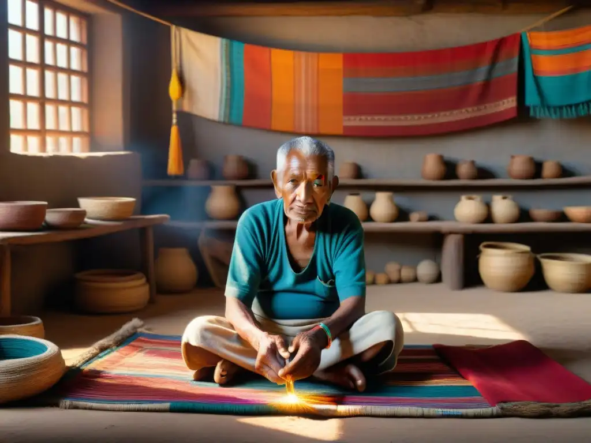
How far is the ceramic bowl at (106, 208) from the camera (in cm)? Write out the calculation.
Endpoints: (79, 206), (135, 206)
Real size ≈ 37.4 cm
Apparent size = 135 - 79 = 56 px
Focal length ≈ 650 px
Distance from the camera = focal length * real size / apparent size = 650 * 37.4 / 56 = 434.1 cm
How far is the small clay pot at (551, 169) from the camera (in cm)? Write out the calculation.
Endpoints: (541, 169), (562, 169)
Real size ≈ 17.8 cm
Apparent size = 562 - 541 = 21 px
Distance from the camera = focal length * real size / apparent size = 650 * 17.8 / 21 = 551.0 cm
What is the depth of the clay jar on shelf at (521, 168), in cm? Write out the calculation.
Endpoints: (507, 167), (535, 167)
Real size ≈ 23.9 cm
Apparent size = 535 - 507 = 28 px
Distance from the camera = focal length * real size / apparent size = 650 * 23.9 / 28 = 554.8 cm
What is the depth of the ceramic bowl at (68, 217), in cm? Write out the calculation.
Endpoints: (44, 217), (85, 217)
Real size ≈ 23.3 cm
Apparent size = 85 - 44 = 41 px
Distance from the camera = focal length * real size / apparent size = 650 * 23.3 / 41 = 369.4 cm
